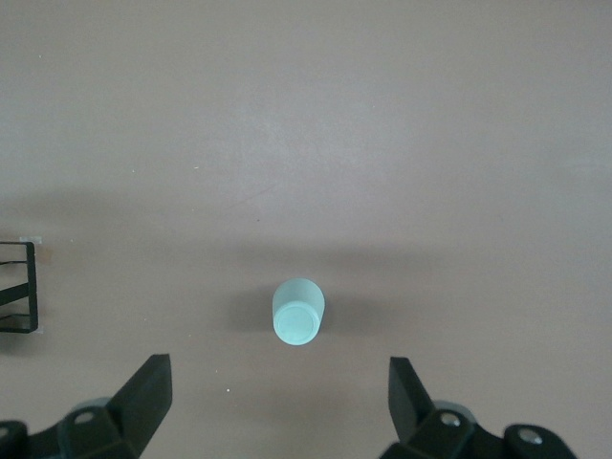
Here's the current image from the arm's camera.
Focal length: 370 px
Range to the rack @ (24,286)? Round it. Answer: Along the camera's viewing axis, the rack @ (24,286) is 51 cm out.
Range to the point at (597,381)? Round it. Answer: Along the camera's viewing axis, the point at (597,381) is 54 cm out.
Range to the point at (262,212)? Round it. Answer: Along the camera's viewing axis, the point at (262,212) is 52 cm out.
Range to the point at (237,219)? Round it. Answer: Along the camera's viewing axis, the point at (237,219) is 52 cm out.
